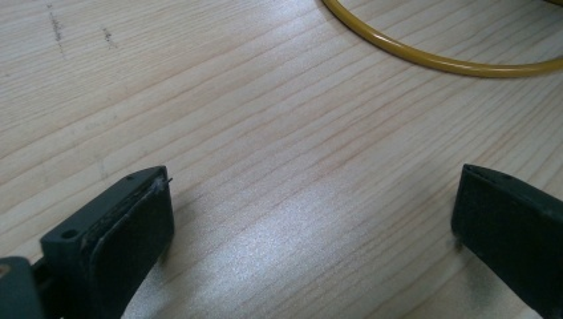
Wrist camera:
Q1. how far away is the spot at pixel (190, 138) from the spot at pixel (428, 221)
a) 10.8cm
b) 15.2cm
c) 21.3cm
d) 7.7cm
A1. a

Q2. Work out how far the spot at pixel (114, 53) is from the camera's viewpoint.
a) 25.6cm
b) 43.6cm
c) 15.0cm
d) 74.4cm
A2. c

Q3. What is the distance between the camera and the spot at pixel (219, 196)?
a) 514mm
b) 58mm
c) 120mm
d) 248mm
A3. c

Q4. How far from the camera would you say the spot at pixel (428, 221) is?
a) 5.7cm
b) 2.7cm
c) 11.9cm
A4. c

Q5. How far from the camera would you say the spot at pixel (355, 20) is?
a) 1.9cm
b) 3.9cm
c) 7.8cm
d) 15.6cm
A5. d

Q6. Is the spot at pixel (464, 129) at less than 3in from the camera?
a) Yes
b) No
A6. b

